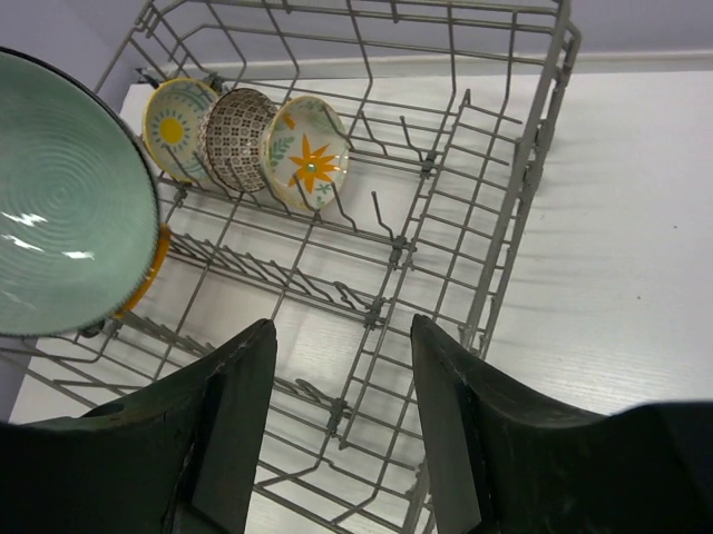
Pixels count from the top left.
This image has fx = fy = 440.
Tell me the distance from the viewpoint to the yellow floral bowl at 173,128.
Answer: It's 552 millimetres away.
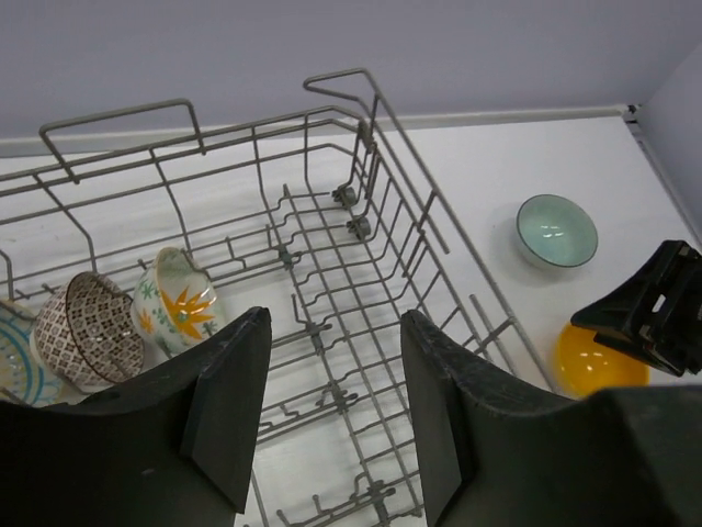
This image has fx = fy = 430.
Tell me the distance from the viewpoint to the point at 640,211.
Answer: It's 677 millimetres away.
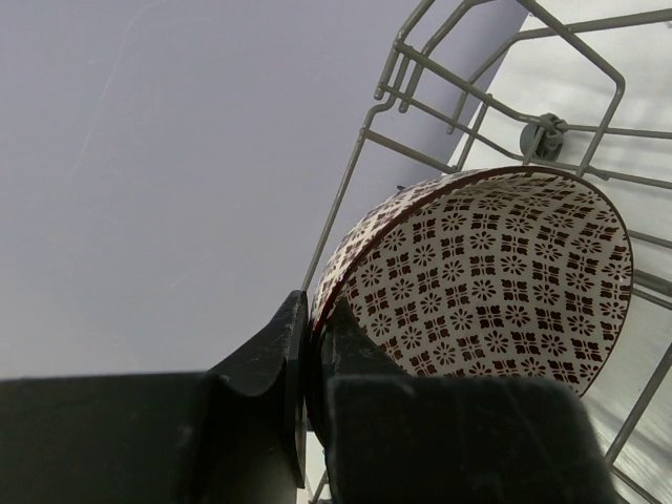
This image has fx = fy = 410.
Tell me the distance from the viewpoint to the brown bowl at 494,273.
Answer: It's 175 millimetres away.
